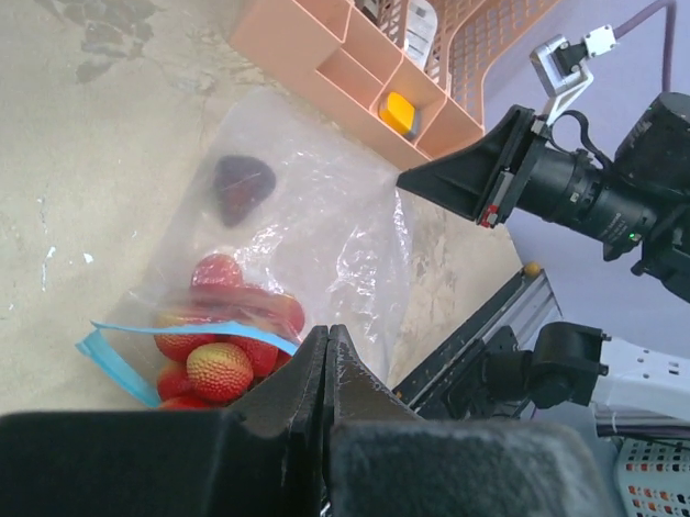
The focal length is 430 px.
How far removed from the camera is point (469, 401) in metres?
0.53

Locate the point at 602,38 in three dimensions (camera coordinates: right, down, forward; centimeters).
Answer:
(18.5, -15.8, 30.1)

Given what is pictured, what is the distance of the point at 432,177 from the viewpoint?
0.38 meters

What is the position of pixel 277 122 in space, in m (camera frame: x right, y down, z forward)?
(-0.071, -0.144, 0.453)

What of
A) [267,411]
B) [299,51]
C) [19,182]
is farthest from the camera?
[299,51]

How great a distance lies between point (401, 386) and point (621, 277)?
46.3 centimetres

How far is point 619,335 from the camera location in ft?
2.37

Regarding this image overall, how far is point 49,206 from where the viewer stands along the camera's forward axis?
29.4cm

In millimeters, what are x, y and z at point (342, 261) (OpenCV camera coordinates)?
(-3, 4, 461)

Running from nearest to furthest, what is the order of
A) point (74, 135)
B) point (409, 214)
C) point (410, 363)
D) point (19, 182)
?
point (19, 182), point (74, 135), point (410, 363), point (409, 214)

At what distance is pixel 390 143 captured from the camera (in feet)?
1.75

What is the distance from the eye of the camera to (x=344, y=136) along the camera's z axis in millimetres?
518

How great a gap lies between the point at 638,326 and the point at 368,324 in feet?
1.71

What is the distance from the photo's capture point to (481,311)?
621mm

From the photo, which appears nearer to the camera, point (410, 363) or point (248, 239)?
point (248, 239)

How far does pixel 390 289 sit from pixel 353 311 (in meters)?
0.07

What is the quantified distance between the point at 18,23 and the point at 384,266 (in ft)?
1.27

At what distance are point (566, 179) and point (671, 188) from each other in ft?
0.23

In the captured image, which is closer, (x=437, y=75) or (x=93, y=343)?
(x=93, y=343)

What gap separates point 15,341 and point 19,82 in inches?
7.12

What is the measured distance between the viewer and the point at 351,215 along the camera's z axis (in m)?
0.49

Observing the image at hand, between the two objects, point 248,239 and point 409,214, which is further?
point 409,214

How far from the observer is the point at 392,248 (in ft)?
1.72
